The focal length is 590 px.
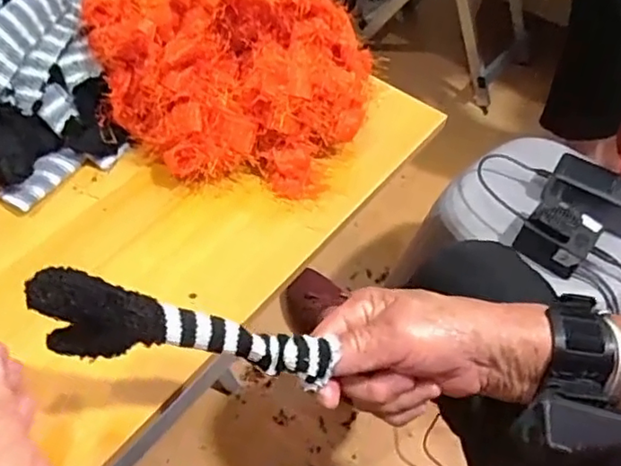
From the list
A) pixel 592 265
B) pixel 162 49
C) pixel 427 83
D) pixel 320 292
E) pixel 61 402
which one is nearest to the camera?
pixel 61 402

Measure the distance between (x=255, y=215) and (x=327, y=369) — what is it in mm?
183

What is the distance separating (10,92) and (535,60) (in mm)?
1223

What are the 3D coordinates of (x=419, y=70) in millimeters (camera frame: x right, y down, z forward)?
(241, -359, 1318)

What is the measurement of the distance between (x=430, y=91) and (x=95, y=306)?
3.747 ft

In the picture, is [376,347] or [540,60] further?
[540,60]

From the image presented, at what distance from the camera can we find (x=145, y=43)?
456mm

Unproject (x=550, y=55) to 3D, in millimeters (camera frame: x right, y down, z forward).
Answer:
(556, -412, 1388)

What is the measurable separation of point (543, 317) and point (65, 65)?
0.410 meters

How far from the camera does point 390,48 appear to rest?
1397 millimetres

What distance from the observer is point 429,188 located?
1.174 metres

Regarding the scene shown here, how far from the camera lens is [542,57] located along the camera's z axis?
1373 millimetres

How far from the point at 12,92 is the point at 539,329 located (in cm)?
41.3

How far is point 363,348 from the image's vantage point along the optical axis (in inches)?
12.90

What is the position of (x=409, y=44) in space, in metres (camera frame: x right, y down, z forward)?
(0.234, -0.446, 1.410)

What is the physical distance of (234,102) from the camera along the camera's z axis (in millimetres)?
460

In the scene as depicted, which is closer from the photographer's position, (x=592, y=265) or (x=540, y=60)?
(x=592, y=265)

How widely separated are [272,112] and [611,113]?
72.6 centimetres

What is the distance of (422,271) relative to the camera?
1.819ft

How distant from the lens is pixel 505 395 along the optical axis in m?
0.350

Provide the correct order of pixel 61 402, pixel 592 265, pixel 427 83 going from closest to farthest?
pixel 61 402
pixel 592 265
pixel 427 83

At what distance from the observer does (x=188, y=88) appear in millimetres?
462

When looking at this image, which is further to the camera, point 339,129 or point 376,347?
point 339,129
